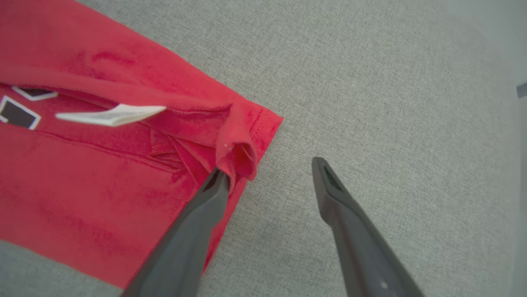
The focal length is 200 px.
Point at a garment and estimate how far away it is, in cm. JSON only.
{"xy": [99, 182], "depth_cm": 12.6}
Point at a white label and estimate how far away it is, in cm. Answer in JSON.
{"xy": [123, 114], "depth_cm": 10.6}
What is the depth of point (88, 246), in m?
0.120
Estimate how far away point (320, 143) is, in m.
0.160
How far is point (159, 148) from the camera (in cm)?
13.4
